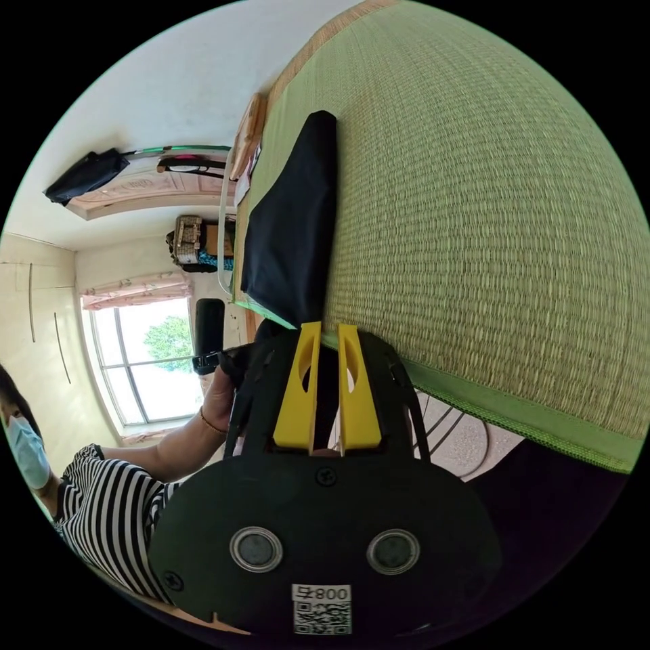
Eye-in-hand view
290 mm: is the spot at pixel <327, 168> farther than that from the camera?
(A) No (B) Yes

(A) No

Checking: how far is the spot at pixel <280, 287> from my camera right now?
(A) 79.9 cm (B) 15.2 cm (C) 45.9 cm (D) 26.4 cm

(D) 26.4 cm

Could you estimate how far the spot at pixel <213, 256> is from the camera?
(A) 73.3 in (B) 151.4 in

(A) 73.3 in

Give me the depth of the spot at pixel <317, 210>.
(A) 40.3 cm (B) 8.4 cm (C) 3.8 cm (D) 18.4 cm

(D) 18.4 cm

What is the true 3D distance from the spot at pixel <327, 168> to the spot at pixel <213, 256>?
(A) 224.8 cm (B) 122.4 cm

(A) 224.8 cm

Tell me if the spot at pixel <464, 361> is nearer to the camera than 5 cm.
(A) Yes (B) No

(B) No

